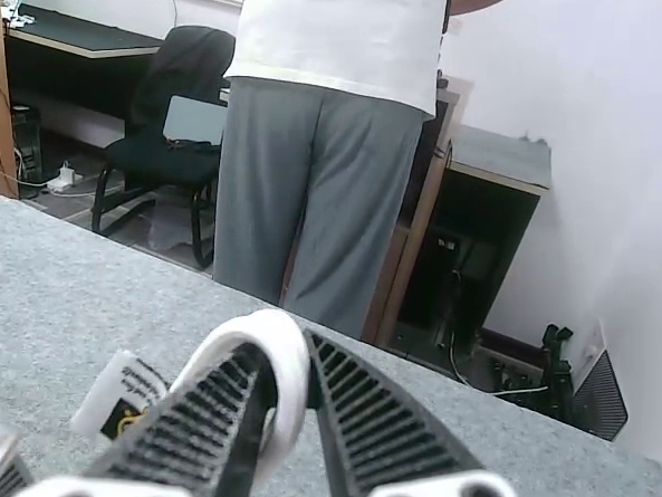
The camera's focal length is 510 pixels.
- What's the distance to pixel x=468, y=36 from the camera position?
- approximately 153 cm
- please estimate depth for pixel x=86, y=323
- approximately 56 cm
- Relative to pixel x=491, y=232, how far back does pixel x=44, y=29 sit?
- approximately 34 cm
